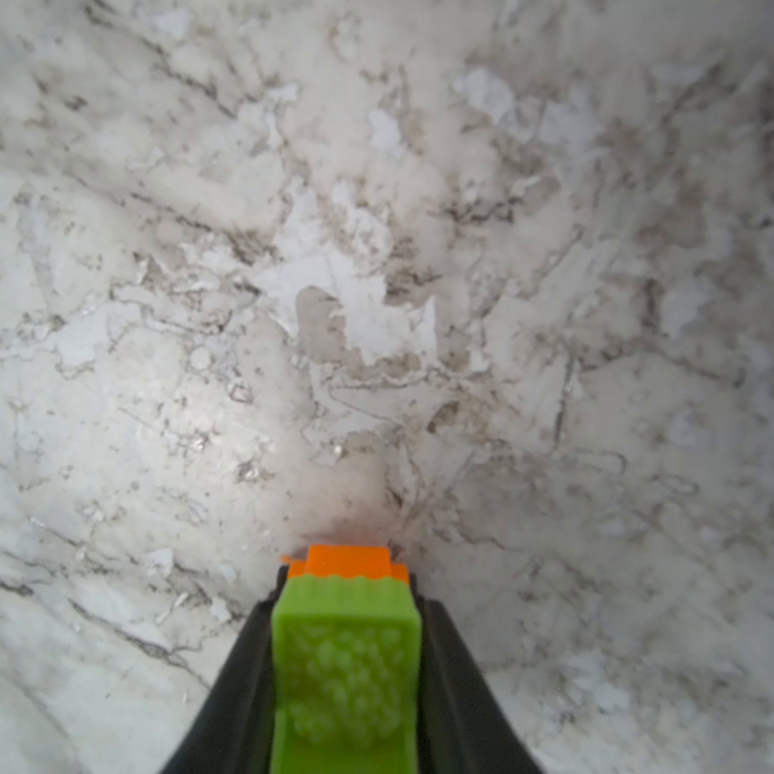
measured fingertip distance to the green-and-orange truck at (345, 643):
2 centimetres.
